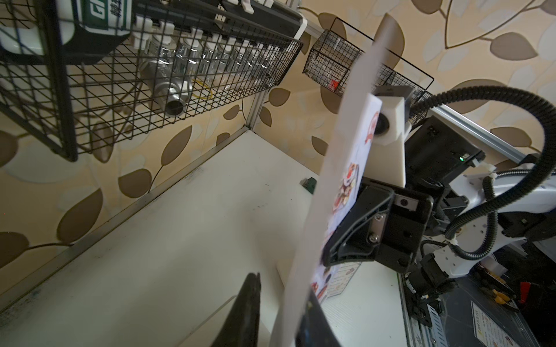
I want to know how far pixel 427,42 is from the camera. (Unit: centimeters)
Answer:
~57.4 cm
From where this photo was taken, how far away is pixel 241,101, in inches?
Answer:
~27.8 in
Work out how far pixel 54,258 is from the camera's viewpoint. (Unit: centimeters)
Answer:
~32.8 cm
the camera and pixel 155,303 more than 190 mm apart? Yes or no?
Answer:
yes
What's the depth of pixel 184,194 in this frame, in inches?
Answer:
~19.8 in
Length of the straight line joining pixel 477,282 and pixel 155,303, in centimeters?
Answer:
~112.9 cm
